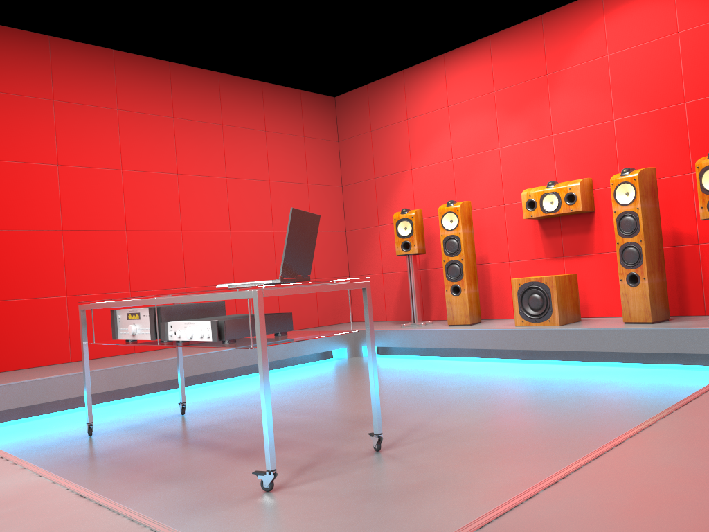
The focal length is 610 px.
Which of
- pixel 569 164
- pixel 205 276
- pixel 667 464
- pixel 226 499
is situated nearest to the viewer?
pixel 667 464

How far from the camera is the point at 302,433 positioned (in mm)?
2844

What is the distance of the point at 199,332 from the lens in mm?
2381

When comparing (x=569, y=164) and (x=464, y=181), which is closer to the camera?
(x=569, y=164)

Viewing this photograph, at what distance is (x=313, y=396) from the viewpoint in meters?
3.77

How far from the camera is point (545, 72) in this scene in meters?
5.04

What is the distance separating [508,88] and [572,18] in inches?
28.5

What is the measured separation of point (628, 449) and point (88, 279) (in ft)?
14.2

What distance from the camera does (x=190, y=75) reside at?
5.55m

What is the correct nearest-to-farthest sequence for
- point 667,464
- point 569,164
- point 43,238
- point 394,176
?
point 667,464, point 43,238, point 569,164, point 394,176

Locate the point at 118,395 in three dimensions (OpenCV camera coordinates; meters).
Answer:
(-1.63, 0.90, 4.26)

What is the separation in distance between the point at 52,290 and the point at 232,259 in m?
1.61

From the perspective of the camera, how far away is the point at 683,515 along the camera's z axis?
100 centimetres

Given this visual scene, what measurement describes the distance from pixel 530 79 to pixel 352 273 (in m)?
2.73

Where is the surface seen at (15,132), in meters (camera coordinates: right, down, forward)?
(-2.47, -0.97, 4.48)

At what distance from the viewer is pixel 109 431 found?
3219 mm

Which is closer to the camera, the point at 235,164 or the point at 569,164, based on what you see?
the point at 569,164

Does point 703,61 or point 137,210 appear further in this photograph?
point 137,210

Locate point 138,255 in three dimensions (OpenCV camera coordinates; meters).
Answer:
(-1.78, -0.08, 5.07)

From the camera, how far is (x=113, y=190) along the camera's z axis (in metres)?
4.96

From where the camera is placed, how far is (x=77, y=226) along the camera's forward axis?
4743 mm

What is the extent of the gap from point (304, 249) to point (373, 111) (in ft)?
13.8

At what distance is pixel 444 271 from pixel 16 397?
3.23 m
